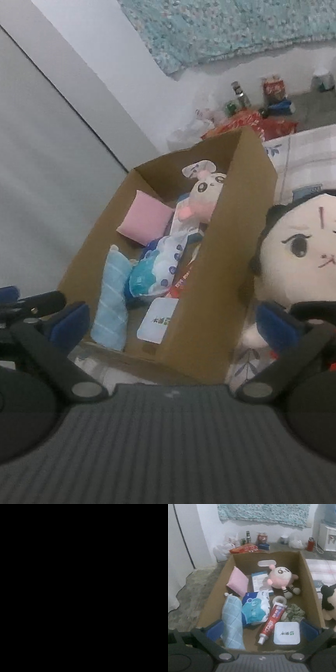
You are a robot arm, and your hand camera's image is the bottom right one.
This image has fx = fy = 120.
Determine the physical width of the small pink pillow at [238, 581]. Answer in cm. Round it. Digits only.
8
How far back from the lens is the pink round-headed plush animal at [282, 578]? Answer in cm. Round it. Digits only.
41
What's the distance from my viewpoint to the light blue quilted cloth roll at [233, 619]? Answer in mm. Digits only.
322
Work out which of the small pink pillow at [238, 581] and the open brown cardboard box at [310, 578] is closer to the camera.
open brown cardboard box
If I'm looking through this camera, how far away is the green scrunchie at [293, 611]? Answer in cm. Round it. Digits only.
36
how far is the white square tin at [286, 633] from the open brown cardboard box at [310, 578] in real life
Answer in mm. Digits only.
164
